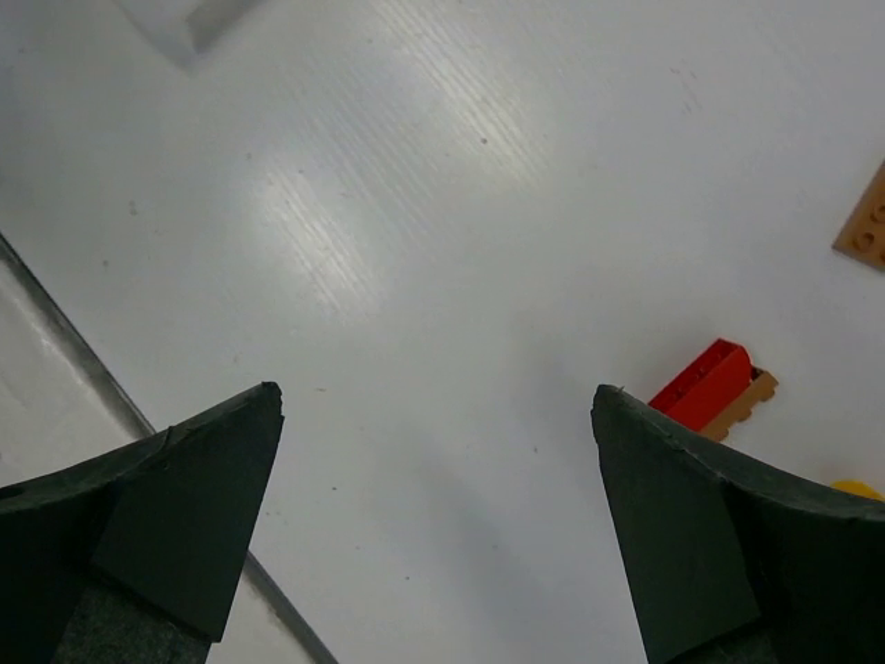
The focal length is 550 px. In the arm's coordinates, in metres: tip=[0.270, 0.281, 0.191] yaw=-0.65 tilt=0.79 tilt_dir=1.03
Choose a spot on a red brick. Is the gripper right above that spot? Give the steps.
Red brick: pixel (705, 383)
Where the gripper would land: (480, 333)
Offset right in the picture ≈ 0.120 m
Offset up in the picture ≈ -0.022 m
Picture right, in the arm's axes = (cos(yaw), sin(yaw)) = (cos(-0.65), sin(-0.65)) = (0.796, -0.605)
Picture up, in the arm's axes = (-sin(yaw), cos(yaw)) = (0.605, 0.796)
Move = offset right * picture right + offset up * picture up = 0.120 * (0.796, -0.605) + (-0.022) * (0.605, 0.796) = (0.082, -0.090) m
Target = tip + move = (0.270, 0.281) + (0.082, -0.090) = (0.352, 0.191) m
Length of the move = sqrt(0.082^2 + (-0.090)^2) = 0.122 m
Lined up (within 0.02 m)? 0.122 >= 0.02, so no
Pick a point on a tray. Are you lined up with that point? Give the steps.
Tray: pixel (187, 21)
Where the gripper would land: (480, 333)
Offset right in the picture ≈ -0.176 m
Offset up in the picture ≈ 0.187 m
Picture right, in the arm's axes = (cos(yaw), sin(yaw)) = (cos(-0.65), sin(-0.65)) = (0.796, -0.605)
Picture up, in the arm's axes = (-sin(yaw), cos(yaw)) = (0.605, 0.796)
Move = offset right * picture right + offset up * picture up = -0.176 * (0.796, -0.605) + 0.187 * (0.605, 0.796) = (-0.027, 0.255) m
Target = tip + move = (0.270, 0.281) + (-0.027, 0.255) = (0.243, 0.536) m
Length of the move = sqrt((-0.027)^2 + 0.255^2) = 0.256 m
Lined up (within 0.02 m)? 0.256 >= 0.02, so no
